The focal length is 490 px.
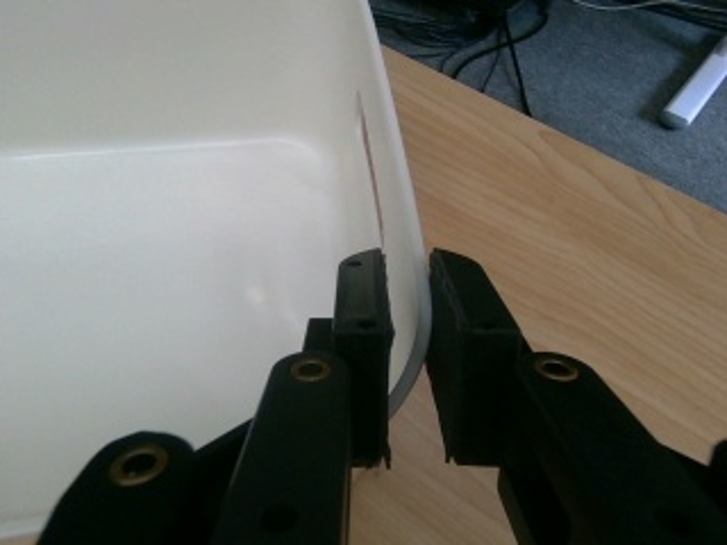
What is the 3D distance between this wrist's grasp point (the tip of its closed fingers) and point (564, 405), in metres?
0.053

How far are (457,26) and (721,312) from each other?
1.362 meters

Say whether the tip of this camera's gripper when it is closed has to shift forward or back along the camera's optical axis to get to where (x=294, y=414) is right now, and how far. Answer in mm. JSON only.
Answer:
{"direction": "back", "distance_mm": 49}

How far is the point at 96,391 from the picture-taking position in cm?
17.9

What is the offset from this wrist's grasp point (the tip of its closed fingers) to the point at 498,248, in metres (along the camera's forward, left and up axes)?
(0.117, -0.055, 0.020)

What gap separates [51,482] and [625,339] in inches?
8.76

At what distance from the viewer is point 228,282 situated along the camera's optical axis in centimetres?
20.6

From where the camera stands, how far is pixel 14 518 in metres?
0.153

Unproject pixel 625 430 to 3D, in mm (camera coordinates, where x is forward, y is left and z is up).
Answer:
(60, -32, -19)

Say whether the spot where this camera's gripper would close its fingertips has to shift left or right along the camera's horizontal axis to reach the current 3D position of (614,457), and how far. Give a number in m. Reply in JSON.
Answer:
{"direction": "right", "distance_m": 0.021}

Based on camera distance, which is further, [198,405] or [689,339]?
[689,339]

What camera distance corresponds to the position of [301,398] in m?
0.066

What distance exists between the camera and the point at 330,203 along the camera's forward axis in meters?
0.231

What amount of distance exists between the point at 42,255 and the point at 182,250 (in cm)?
6.0

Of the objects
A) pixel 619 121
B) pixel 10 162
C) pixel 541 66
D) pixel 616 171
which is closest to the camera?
pixel 10 162

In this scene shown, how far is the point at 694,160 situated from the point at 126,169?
130.1cm

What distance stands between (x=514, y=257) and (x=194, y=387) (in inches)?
5.83

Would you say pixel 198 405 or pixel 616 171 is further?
pixel 616 171

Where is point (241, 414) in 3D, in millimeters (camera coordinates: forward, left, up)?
(178, 44, -52)

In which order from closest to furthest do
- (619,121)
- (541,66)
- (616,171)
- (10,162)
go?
(10,162)
(616,171)
(619,121)
(541,66)

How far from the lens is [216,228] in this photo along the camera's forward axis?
0.221 m

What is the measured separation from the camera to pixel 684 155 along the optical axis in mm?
1167

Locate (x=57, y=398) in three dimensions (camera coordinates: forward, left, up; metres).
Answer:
(0.177, 0.112, -0.046)

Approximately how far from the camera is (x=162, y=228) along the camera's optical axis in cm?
22.0

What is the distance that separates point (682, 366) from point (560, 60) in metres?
1.385

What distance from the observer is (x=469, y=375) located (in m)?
0.076

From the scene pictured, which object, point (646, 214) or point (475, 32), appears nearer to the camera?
point (646, 214)
